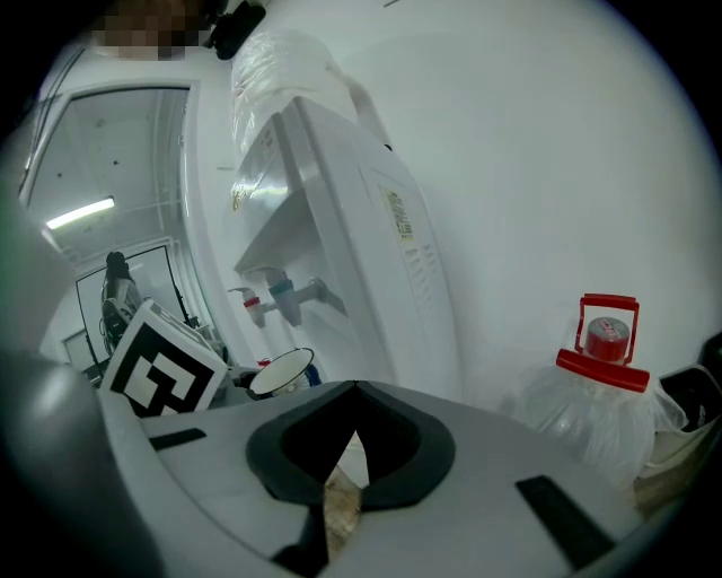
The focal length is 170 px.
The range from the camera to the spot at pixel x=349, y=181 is 12.0 cm.
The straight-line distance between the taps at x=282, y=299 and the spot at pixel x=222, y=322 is 67.3 cm.
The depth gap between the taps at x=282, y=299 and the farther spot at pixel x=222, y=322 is 43.6 cm.
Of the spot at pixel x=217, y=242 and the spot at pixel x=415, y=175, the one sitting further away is the spot at pixel x=217, y=242.
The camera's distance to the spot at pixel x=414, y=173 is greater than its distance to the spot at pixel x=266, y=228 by 13.3 cm.
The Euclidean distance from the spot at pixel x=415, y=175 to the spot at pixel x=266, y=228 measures 30.3 cm.
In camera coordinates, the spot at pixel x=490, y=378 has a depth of 32.1 cm.
